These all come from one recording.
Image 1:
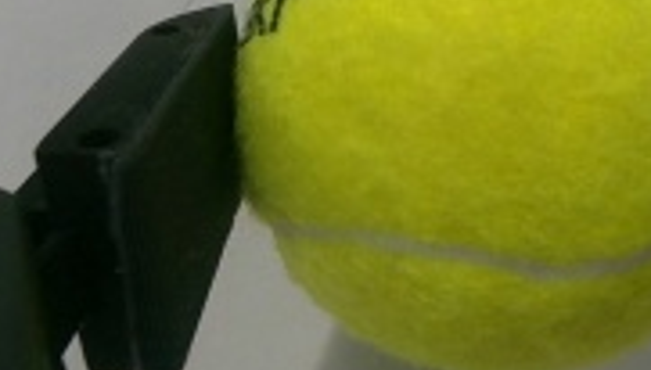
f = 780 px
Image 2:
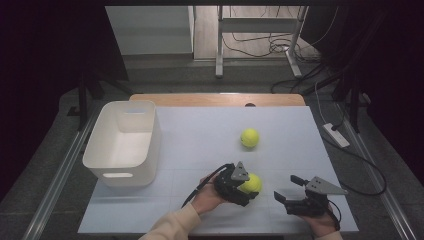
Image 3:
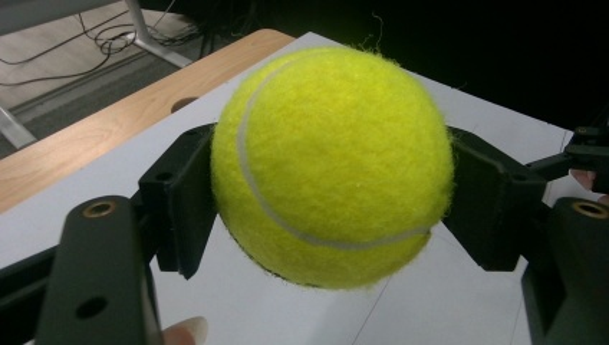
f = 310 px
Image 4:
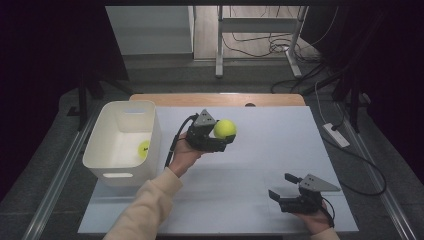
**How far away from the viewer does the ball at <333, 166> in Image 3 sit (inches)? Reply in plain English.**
I'd say 3.0 in.

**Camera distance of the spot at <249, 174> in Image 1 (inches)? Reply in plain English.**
Maybe 4.0 in.

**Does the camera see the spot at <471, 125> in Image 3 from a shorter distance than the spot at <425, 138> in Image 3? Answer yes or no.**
No.

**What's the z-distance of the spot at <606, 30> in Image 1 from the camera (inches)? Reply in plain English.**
Its depth is about 2.9 in.

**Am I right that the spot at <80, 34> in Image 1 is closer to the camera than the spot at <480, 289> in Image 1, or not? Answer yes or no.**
No.

